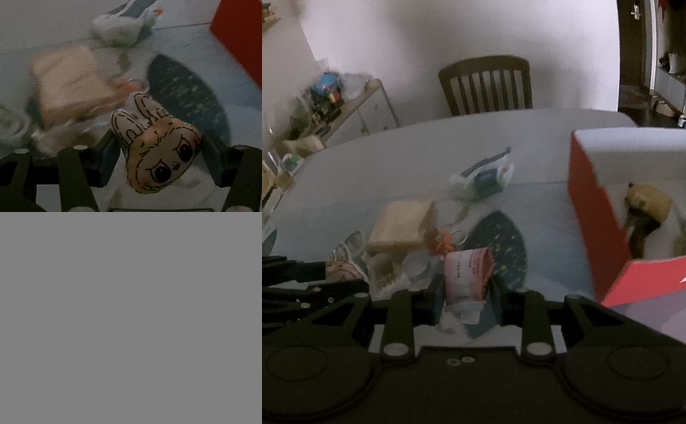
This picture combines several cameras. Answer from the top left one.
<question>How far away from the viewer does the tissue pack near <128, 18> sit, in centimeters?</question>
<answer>I'd say 33.6 centimeters.</answer>
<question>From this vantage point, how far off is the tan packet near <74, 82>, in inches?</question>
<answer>I'd estimate 11.0 inches.</answer>
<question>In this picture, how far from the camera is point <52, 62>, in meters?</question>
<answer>I'd estimate 0.303 meters.</answer>
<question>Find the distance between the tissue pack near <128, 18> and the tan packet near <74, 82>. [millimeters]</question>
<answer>My estimate is 121 millimeters.</answer>
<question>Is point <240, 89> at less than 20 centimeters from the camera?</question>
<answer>nope</answer>
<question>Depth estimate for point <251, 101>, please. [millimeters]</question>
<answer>Depth: 355 millimeters.</answer>
